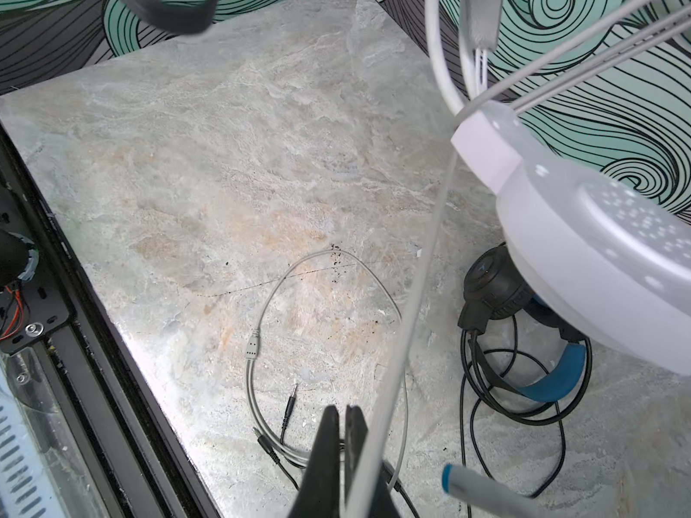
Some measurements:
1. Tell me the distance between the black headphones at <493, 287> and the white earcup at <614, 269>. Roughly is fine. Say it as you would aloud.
thirty centimetres
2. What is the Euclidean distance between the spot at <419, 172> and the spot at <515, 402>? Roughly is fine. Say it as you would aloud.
thirty-seven centimetres
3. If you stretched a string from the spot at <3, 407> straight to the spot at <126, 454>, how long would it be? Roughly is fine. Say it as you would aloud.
fourteen centimetres
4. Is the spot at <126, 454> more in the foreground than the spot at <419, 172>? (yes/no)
yes
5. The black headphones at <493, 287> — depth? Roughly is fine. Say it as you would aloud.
thirty-eight centimetres
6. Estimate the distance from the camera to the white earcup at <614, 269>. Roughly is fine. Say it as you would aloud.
ten centimetres
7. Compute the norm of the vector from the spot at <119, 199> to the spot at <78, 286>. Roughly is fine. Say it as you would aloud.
twelve centimetres
